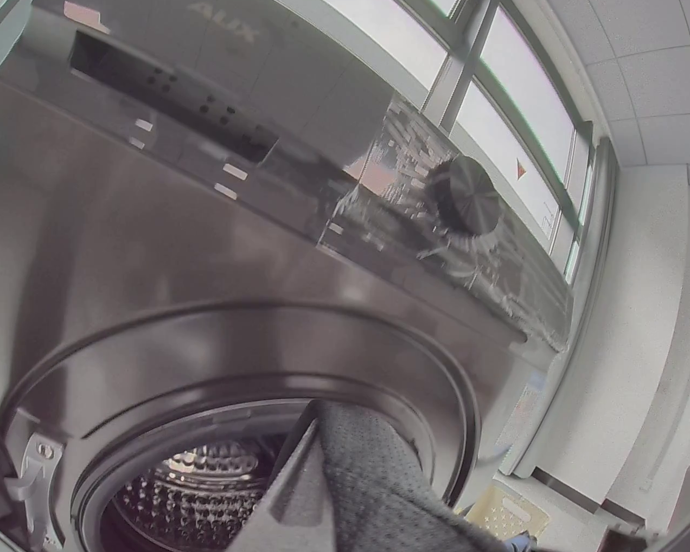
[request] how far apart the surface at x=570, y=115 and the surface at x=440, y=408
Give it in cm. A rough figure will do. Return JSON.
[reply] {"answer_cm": 267}
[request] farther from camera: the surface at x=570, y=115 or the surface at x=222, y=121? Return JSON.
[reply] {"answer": "surface at x=570, y=115"}
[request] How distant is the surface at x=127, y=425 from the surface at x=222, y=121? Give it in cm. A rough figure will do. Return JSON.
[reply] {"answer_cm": 18}
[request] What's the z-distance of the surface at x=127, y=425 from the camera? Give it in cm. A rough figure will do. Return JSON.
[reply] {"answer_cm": 13}
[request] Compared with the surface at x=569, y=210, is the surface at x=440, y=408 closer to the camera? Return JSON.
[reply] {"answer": true}
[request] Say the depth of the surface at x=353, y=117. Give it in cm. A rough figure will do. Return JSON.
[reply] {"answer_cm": 15}
